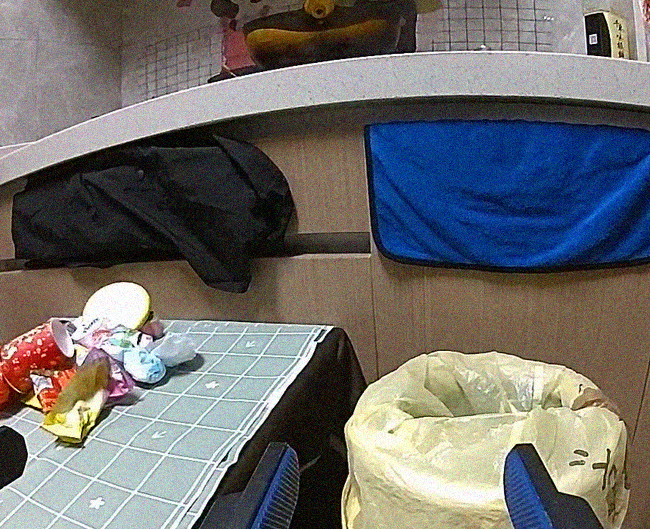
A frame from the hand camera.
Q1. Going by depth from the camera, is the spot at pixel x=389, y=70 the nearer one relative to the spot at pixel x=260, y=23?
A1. Yes.

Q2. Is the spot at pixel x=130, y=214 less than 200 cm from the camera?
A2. Yes.

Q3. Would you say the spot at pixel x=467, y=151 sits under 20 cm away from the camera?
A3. No.

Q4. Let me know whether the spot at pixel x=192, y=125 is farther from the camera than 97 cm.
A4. No.

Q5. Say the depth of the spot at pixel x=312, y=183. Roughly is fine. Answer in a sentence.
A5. The camera sees the spot at pixel x=312, y=183 at a depth of 58 cm.

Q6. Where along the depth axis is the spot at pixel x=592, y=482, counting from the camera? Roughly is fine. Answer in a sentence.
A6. In this image, the depth of the spot at pixel x=592, y=482 is roughly 26 cm.

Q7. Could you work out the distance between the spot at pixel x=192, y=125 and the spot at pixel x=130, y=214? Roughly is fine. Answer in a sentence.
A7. The segment joining the spot at pixel x=192, y=125 and the spot at pixel x=130, y=214 has a length of 17 cm.

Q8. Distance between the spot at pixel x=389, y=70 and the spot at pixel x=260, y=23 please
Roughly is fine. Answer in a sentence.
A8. The spot at pixel x=389, y=70 and the spot at pixel x=260, y=23 sit about 37 cm from each other.

